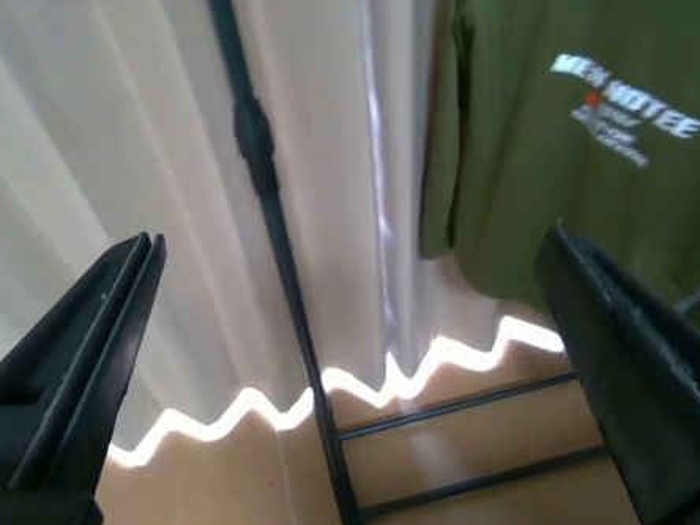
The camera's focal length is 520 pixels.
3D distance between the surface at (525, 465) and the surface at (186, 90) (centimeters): 89.6
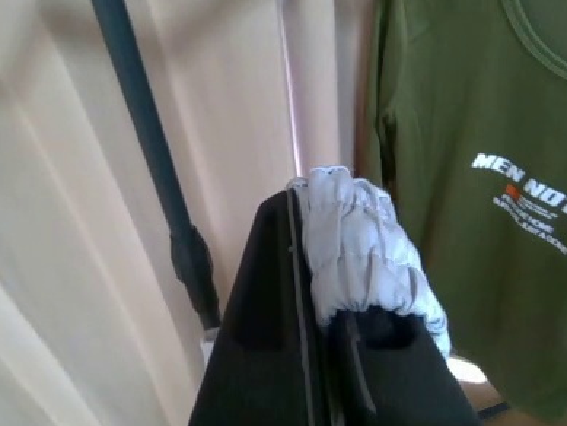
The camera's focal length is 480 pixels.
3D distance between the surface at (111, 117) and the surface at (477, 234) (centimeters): 42.8
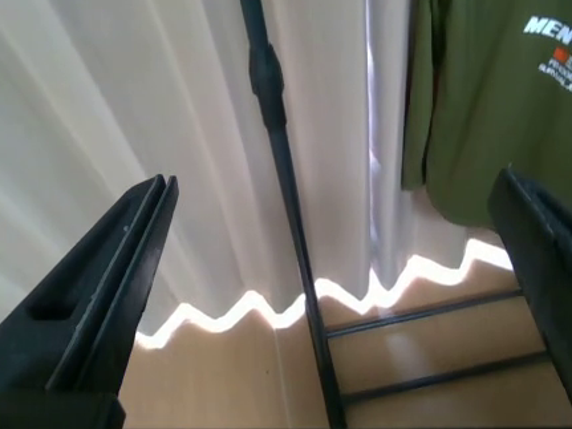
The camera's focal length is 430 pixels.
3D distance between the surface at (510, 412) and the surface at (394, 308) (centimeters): 33.2
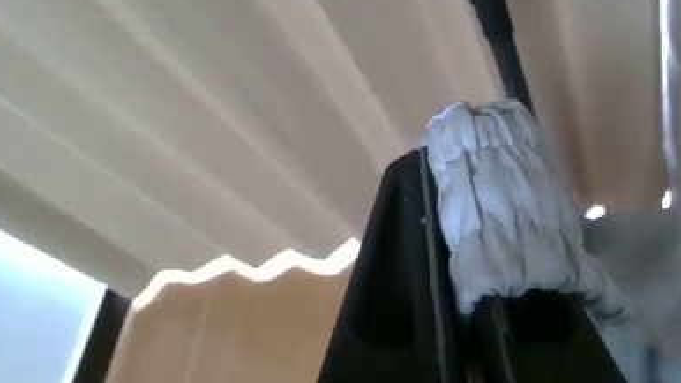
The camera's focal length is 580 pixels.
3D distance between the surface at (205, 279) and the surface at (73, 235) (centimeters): 37.0
